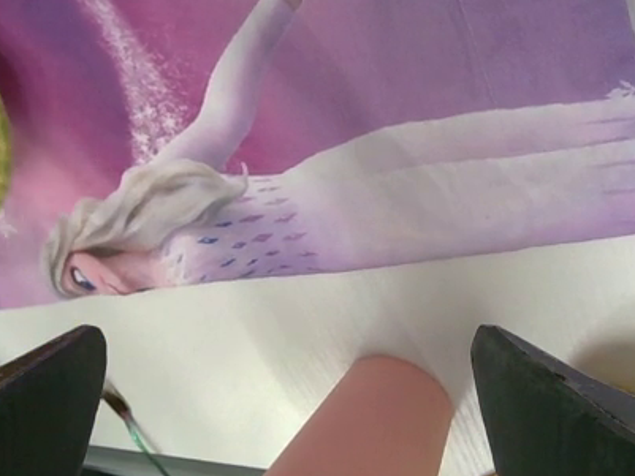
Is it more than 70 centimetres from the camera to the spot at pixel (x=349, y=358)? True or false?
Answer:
False.
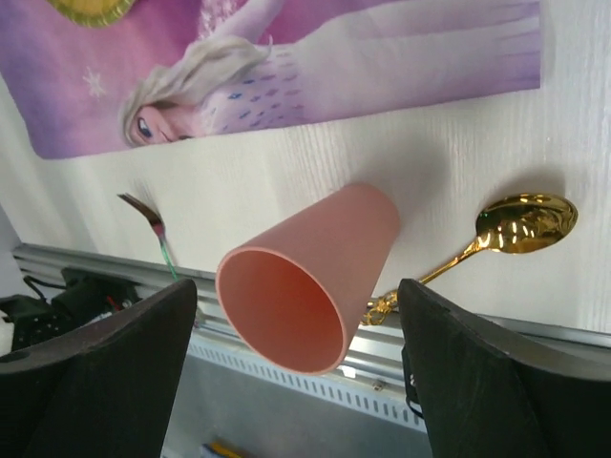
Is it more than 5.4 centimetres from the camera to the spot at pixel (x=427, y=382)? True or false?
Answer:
True.
